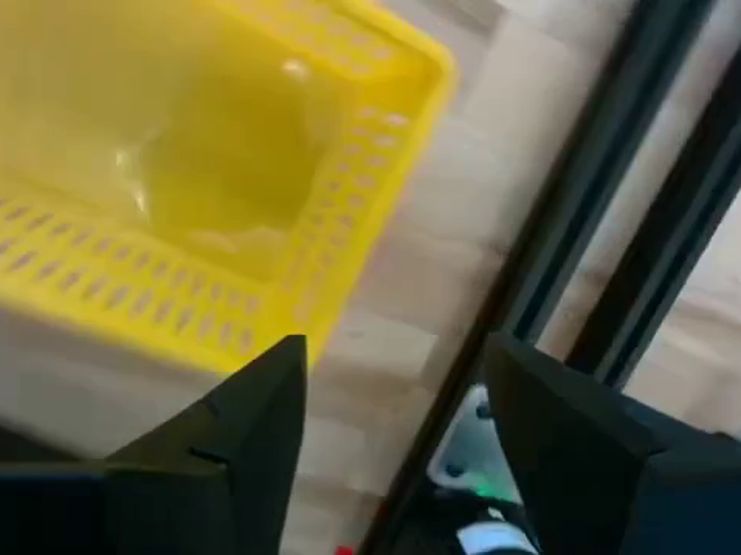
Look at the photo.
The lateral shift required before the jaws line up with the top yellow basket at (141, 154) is 0.094m left.
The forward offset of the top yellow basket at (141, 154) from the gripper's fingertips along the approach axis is 0.096m.
